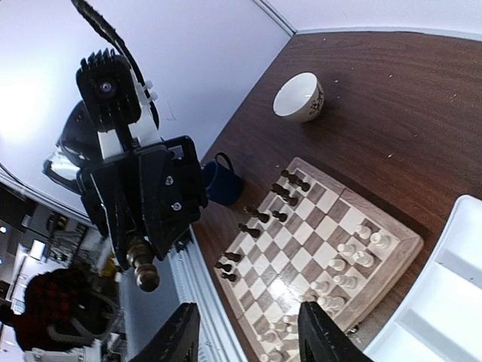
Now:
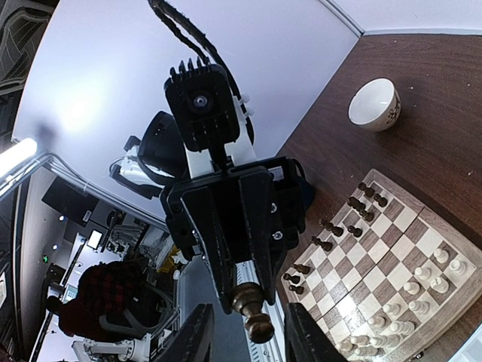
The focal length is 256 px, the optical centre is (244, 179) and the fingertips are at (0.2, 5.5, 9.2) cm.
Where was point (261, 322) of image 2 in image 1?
[147, 270]
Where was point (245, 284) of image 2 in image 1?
[137, 241]
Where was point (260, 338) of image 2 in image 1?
[148, 284]
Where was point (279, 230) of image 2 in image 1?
[177, 201]
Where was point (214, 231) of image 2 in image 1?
[114, 199]
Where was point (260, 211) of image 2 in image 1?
[153, 180]
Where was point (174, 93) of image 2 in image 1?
[83, 81]
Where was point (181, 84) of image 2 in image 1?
[89, 73]
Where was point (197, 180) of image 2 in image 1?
[107, 159]
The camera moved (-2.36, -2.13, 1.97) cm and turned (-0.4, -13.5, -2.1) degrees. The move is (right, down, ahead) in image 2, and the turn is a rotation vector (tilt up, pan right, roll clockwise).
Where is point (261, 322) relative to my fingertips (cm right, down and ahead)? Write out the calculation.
Match in image 1: (147, 270)
Lens distortion: too large to triangulate
Depth by eye ≈ 9.3 cm
Right of the camera ≈ 0.7 cm
Down from the camera ≈ 5.8 cm
From the fingertips = (right, down, depth) - fingertips = (0.7, 5.8, 9.3) - (0.2, 5.5, 9.2) = (0.5, 0.3, 0.1) cm
Would closing now pinch that exact spot? yes
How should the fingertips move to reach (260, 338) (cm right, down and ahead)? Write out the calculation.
Match in image 1: (148, 284)
Lens distortion: too large to triangulate
Depth by eye ≈ 9.0 cm
Right of the camera ≈ 0.6 cm
Down from the camera ≈ 6.5 cm
From the fingertips = (right, down, depth) - fingertips = (0.6, 6.5, 9.0) - (0.2, 5.5, 9.2) = (0.4, 1.0, -0.2) cm
Would closing now pinch that exact spot? yes
